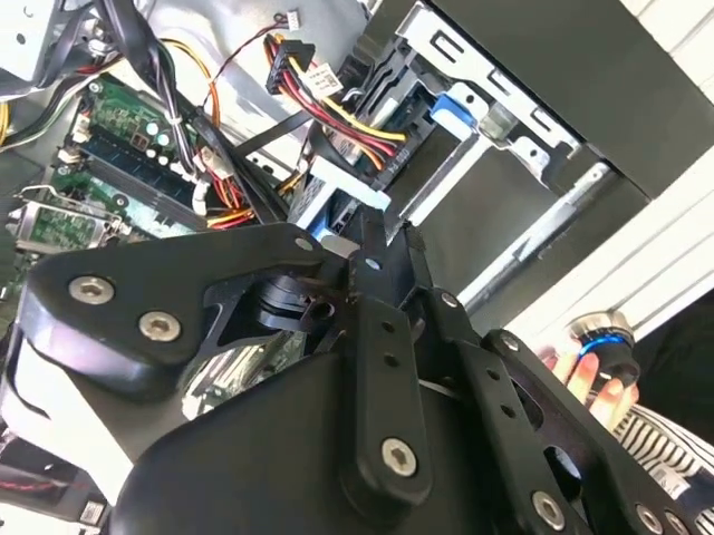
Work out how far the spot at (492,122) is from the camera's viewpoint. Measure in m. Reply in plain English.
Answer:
0.178 m or so.
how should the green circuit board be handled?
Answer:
Gently, by its edges, avoiding static
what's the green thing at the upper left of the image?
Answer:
It's a computer circuit board, likely a motherboard.
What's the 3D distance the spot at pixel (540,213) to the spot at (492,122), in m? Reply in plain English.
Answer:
I'd say 0.044 m.
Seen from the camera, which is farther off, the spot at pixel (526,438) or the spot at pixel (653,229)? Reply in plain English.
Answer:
I think the spot at pixel (653,229).
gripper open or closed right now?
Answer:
The gripper's black fingers look closed or nearly closed.
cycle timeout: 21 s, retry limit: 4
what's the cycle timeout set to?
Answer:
21 s
